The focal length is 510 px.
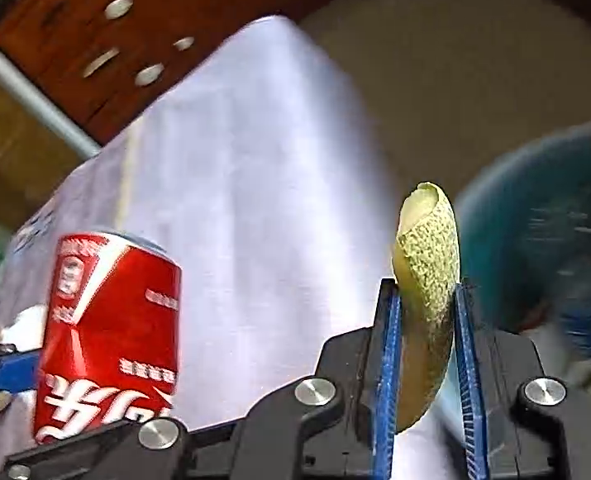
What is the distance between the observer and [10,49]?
1292 mm

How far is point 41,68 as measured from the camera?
1359 mm

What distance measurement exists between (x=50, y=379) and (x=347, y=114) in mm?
406

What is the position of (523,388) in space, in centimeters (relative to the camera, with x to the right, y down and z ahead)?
(3.6, 2.6, 7.6)

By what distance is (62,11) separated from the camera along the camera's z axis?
1.256m

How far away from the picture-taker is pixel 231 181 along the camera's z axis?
406 mm

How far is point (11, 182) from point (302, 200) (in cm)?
115.1

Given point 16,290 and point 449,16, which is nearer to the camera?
point 16,290

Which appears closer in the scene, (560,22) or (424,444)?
(424,444)

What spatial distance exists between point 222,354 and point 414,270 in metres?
0.226

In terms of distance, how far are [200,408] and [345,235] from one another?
0.144 metres

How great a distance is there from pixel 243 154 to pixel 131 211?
15.7 centimetres

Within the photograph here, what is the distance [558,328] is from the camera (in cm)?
32.0

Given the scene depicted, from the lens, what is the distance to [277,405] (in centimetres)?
8.1

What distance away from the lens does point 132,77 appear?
144.1 centimetres

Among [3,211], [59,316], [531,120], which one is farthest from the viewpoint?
[3,211]

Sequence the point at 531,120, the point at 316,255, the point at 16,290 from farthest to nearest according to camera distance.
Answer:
the point at 531,120 → the point at 16,290 → the point at 316,255

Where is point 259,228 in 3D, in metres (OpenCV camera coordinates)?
(-0.025, -0.008, 0.353)

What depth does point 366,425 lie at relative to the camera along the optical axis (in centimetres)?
7.7

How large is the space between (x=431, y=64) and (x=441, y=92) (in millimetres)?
98

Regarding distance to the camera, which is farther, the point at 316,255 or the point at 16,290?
the point at 16,290

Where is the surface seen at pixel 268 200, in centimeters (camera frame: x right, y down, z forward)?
(-2.0, -2.8, 36.3)

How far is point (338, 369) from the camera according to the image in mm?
92
